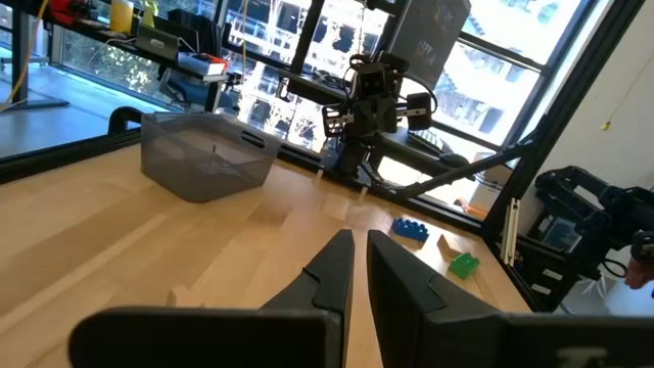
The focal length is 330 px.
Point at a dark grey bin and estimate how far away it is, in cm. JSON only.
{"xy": [207, 154], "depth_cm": 45.7}
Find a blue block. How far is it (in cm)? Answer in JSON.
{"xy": [407, 228], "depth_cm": 64.5}
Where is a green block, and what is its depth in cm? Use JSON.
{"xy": [464, 265], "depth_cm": 58.5}
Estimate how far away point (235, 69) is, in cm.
260.6
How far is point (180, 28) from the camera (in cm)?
226.8
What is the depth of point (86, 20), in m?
2.07
